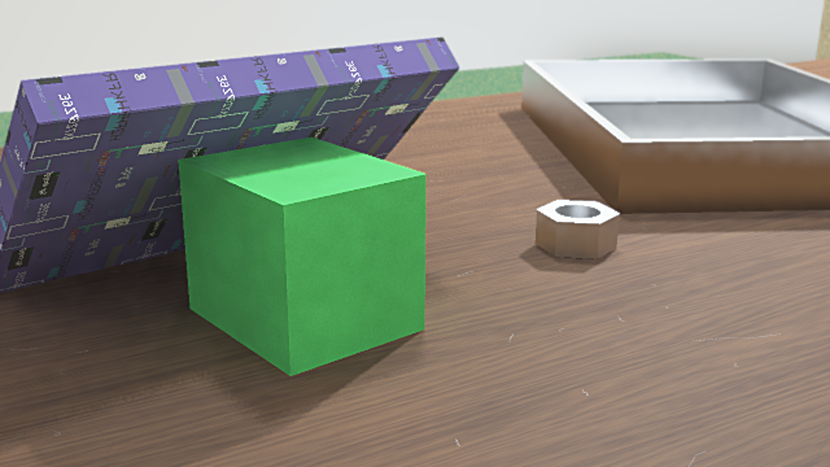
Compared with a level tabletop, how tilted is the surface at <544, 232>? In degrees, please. 90
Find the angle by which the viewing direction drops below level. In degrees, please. 19
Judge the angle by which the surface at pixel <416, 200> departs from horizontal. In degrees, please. 90
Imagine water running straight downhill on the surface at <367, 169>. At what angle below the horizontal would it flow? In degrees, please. 0
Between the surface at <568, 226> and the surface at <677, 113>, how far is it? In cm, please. 31
